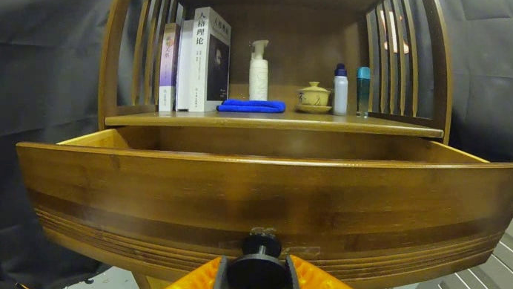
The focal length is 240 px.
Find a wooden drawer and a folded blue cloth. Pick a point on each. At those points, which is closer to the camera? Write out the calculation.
Wooden drawer: at (271, 206), depth ≈ 14.1 cm
Folded blue cloth: at (252, 107), depth ≈ 49.6 cm
Compare the depths: 14.1 < 49.6
Answer: wooden drawer
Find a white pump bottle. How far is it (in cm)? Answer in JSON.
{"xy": [258, 72], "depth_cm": 54.8}
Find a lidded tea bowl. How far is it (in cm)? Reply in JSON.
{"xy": [313, 96], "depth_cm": 52.1}
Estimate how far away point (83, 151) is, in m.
0.146
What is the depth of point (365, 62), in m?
0.601
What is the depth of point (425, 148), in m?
0.300
